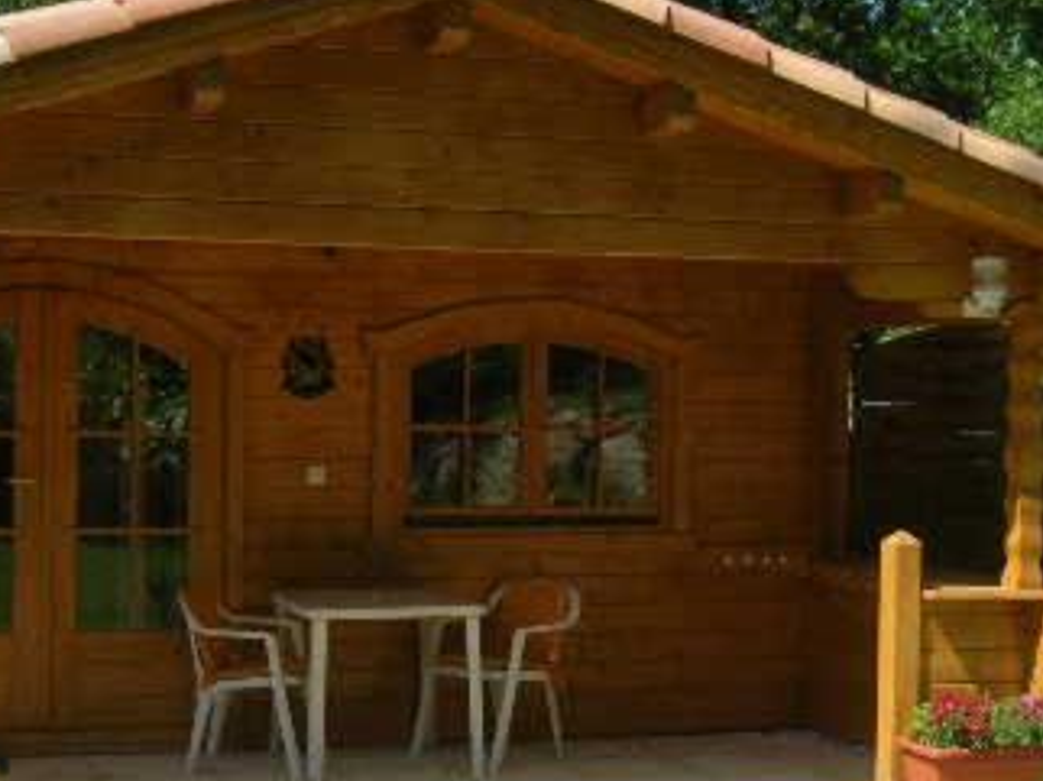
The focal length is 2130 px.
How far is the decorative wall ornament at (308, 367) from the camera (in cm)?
1003.9
